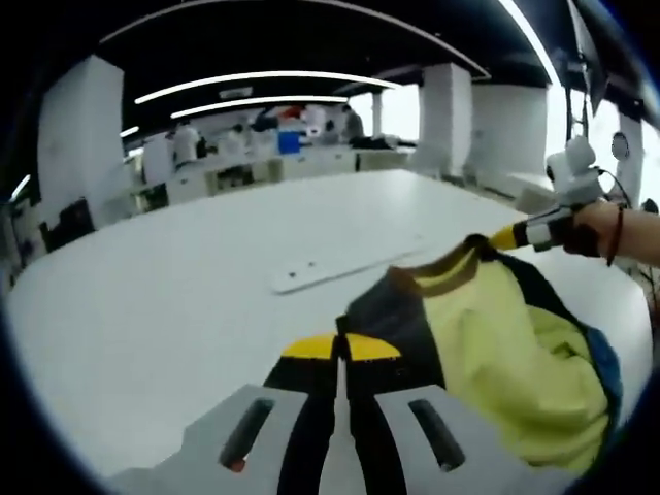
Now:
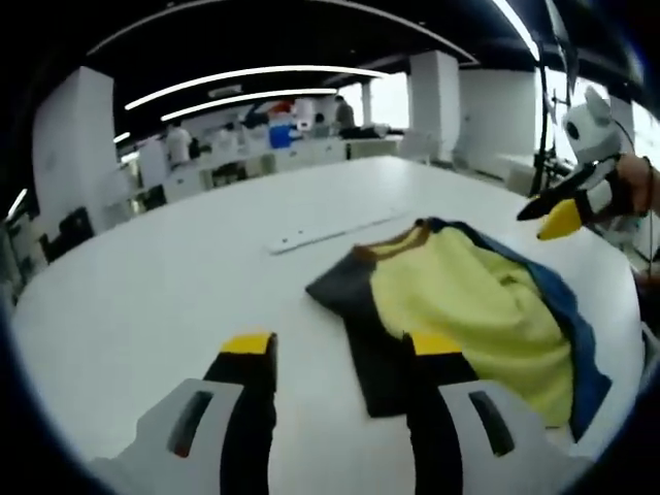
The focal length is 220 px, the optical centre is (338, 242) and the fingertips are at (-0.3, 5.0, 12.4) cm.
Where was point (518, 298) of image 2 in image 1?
[576, 372]
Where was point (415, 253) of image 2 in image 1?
[464, 290]
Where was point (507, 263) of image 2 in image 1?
[564, 324]
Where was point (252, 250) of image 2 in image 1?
[258, 280]
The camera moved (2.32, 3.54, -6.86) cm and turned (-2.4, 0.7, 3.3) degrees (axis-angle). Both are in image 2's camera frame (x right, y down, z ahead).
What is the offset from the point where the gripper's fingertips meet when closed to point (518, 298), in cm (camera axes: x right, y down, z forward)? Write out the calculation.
In image 1: (576, 372)
Lens distortion: too large to triangulate
Depth by eye ≈ 13.5 cm
Right of the camera ≈ 15.3 cm
Down from the camera ≈ 4.8 cm
From the fingertips = (right, down, depth) − fingertips = (15.3, 4.8, 13.5) − (-0.3, 5.0, 12.4) = (15.6, -0.2, 1.1) cm
Between the fingers? no
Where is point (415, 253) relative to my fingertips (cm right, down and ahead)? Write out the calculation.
In image 1: (464, 290)
Lens distortion: too large to triangulate
Depth by eye ≈ 27.4 cm
Right of the camera ≈ 10.0 cm
Down from the camera ≈ 1.4 cm
From the fingertips = (right, down, depth) − fingertips = (10.0, 1.4, 27.4) − (-0.3, 5.0, 12.4) = (10.3, -3.6, 15.0) cm
Between the fingers? no
